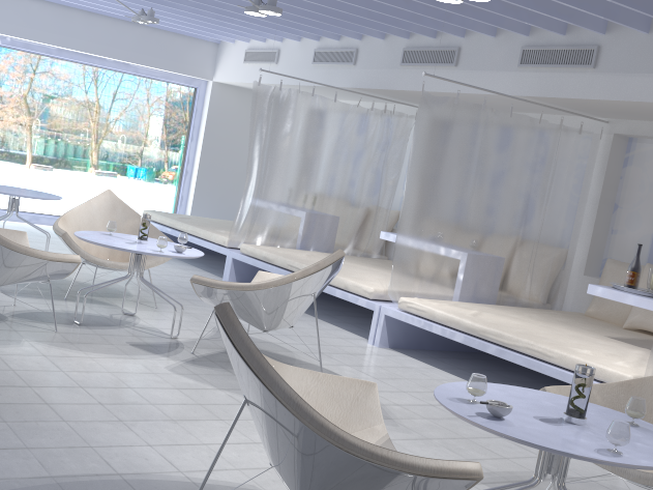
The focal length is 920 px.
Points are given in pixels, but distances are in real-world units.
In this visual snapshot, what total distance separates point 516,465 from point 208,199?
7.60m

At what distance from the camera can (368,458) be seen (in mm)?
2458

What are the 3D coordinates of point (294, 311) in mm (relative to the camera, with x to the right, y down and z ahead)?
(-189, 387, 5362)

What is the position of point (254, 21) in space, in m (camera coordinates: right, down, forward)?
(-0.71, -2.18, 8.93)

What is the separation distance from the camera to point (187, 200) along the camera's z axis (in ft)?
37.3

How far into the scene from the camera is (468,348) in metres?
7.19

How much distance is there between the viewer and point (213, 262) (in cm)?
978

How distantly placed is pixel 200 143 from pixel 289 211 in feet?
9.54

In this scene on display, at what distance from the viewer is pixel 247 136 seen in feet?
37.9

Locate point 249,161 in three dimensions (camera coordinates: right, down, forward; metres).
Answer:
(-0.71, -0.77, 8.46)

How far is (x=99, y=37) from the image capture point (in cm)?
1023

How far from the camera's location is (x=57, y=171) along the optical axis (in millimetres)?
12001

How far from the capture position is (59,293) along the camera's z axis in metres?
6.39

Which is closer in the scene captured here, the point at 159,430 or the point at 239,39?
the point at 159,430

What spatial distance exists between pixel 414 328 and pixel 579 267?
181 centimetres

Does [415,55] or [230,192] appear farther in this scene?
[230,192]

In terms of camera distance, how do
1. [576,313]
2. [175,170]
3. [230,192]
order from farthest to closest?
[175,170]
[230,192]
[576,313]

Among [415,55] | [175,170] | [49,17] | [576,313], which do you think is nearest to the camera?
[576,313]

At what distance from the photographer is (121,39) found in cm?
1037

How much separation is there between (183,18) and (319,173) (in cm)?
237

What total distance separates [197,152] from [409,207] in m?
5.18

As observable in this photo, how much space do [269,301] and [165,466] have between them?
1.85 m

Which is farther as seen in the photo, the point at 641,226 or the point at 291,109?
the point at 291,109
